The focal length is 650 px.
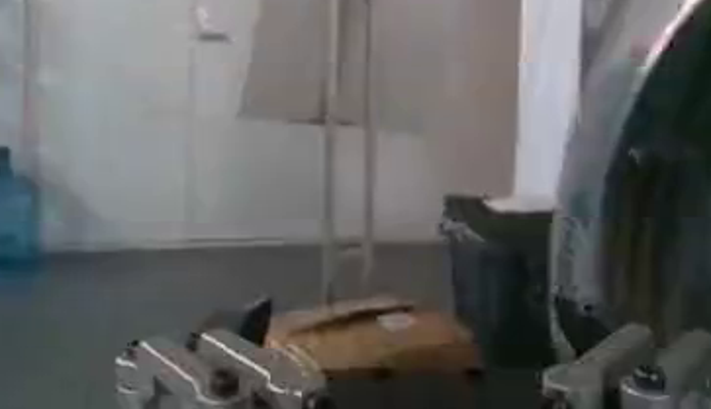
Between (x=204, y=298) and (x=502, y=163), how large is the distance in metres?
1.644

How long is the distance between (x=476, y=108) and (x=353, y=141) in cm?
63.4

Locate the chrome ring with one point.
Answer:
(672, 40)

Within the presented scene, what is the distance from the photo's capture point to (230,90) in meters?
3.130

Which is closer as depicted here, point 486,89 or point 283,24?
point 283,24

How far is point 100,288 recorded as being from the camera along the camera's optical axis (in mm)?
2460

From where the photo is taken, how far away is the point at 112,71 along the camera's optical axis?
299.9 centimetres

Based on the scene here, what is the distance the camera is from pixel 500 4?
312.3 centimetres

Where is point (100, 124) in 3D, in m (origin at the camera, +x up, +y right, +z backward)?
(0.372, -1.166, -3.011)

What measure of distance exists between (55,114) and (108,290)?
3.276 ft

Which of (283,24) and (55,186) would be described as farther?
(55,186)

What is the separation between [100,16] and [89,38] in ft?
0.368

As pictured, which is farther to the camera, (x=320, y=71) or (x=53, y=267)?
(x=53, y=267)

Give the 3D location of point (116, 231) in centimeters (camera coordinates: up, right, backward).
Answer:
(-12.1, -110.3, -307.3)

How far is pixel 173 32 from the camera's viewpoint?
9.970 ft

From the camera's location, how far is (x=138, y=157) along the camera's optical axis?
306.4cm

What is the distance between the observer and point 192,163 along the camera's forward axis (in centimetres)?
312.4

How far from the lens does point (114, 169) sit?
3.046 meters
